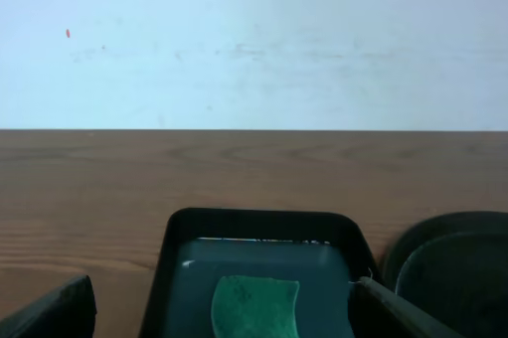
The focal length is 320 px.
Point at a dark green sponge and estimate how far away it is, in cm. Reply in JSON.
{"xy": [253, 301], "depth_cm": 24.6}
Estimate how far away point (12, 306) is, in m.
0.277
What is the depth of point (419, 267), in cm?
31.8
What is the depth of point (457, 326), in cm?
26.6
